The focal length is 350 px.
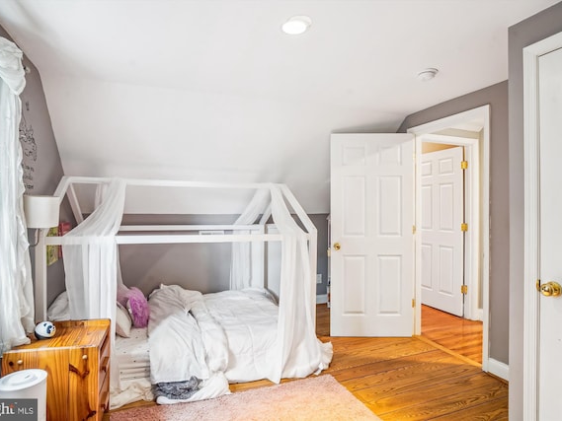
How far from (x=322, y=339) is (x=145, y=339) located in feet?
5.19

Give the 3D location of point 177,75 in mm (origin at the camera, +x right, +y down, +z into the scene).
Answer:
(-732, -956, 2518)

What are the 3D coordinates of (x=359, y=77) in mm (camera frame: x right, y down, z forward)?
(558, -952, 2526)

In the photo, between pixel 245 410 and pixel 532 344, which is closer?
pixel 532 344

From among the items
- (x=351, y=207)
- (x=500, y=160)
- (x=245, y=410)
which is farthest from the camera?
(x=351, y=207)

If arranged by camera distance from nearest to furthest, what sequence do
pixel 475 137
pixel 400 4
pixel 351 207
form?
pixel 400 4 → pixel 351 207 → pixel 475 137

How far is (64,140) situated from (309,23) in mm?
2301

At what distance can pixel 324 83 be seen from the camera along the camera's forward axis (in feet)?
8.69

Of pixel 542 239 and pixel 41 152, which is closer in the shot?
pixel 542 239

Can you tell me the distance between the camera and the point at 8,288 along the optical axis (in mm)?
1676

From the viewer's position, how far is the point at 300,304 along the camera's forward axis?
8.98 feet

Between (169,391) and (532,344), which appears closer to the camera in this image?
(532,344)

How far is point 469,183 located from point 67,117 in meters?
4.08

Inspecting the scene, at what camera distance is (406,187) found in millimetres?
3428

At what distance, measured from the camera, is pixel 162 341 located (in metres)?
2.48

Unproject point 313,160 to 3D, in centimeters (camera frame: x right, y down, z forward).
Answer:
(35, -53, 376)

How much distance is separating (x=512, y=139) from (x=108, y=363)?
8.51 ft

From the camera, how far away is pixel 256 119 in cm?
318

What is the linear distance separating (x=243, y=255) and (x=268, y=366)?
1.43m

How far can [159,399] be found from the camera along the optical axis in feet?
7.56

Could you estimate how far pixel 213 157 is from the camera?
11.2 ft

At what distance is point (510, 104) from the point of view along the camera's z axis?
1883 millimetres

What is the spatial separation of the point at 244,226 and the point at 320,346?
1.55m
